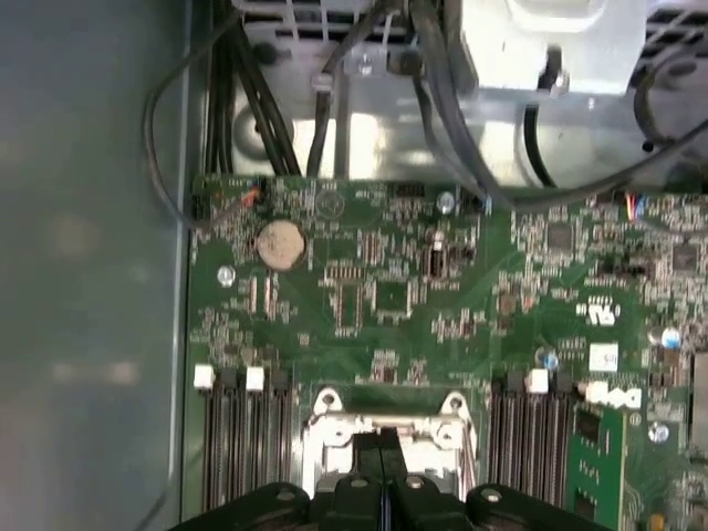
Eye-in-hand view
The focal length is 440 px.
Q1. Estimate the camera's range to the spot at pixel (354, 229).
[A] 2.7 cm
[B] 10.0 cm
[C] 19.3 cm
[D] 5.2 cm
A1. C

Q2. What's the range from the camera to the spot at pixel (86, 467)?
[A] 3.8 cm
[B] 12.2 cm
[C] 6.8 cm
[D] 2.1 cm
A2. B

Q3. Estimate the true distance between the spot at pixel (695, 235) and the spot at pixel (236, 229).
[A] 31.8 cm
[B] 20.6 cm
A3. B

